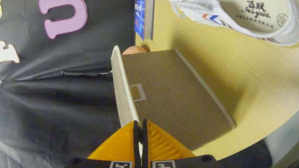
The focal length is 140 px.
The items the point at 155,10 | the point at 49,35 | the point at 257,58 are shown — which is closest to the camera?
the point at 257,58

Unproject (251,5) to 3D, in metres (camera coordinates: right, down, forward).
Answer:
(0.148, -0.119, 0.131)

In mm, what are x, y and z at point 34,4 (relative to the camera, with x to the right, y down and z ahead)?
(-702, -525, 503)

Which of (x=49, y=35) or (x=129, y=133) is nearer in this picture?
(x=129, y=133)

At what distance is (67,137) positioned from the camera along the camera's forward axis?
0.63m

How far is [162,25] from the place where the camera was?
0.43 m

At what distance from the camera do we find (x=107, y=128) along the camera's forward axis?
2.310 feet

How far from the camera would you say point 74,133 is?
65.4 cm

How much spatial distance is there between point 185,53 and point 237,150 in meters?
0.29

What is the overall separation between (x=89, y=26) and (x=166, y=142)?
0.89 m

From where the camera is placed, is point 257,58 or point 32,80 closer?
point 257,58

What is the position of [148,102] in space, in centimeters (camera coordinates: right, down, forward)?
(-0.2, 3.3, 21.7)

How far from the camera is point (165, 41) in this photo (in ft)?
1.44

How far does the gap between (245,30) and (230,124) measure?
6.65 inches

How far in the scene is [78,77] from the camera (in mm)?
918

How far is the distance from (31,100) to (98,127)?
54.2 cm

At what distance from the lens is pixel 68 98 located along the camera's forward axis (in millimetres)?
791

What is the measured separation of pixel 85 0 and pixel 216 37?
0.78 m

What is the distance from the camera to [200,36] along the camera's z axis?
273 millimetres

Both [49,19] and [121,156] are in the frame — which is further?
[49,19]

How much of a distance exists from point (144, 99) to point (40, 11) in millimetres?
905

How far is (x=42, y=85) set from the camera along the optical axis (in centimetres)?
81.0

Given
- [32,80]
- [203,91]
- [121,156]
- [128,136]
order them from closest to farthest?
1. [121,156]
2. [128,136]
3. [203,91]
4. [32,80]
